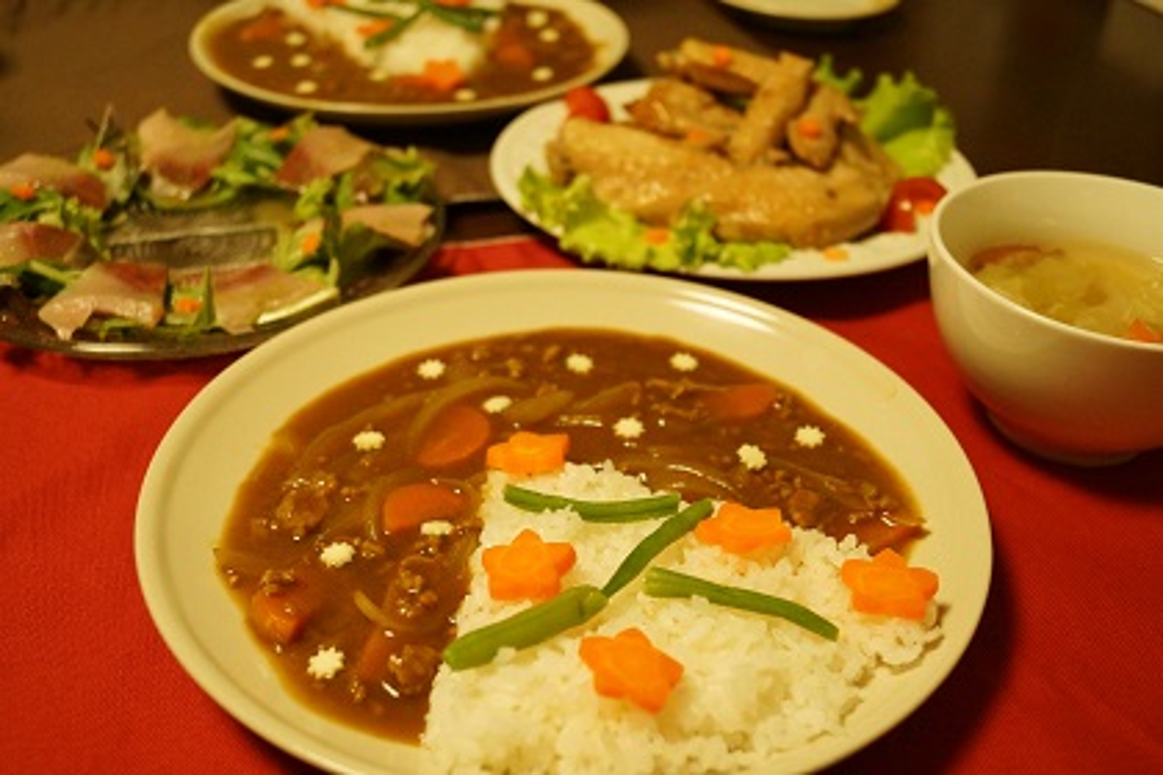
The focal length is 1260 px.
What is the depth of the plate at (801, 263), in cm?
61.6
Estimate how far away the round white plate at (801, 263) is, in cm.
61.6
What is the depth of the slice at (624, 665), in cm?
31.0
